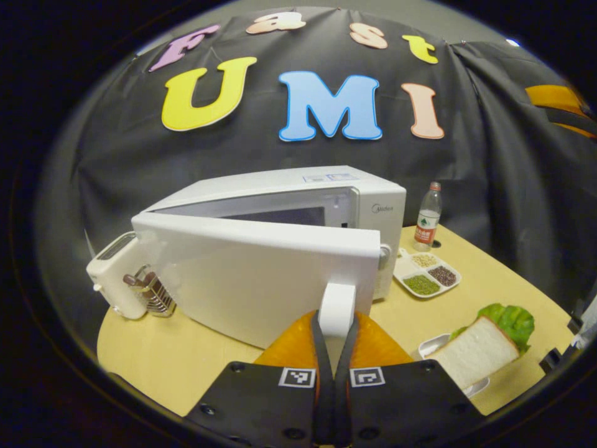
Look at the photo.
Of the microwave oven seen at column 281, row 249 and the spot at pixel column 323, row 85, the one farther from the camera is the spot at pixel column 323, row 85.
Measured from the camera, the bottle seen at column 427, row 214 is 47cm away.
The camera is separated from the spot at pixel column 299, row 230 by 15cm.
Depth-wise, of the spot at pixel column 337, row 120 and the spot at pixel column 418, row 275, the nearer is the spot at pixel column 418, row 275.
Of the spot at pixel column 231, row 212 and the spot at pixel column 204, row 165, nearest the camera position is the spot at pixel column 231, row 212.
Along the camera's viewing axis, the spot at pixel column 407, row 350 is 24cm out.
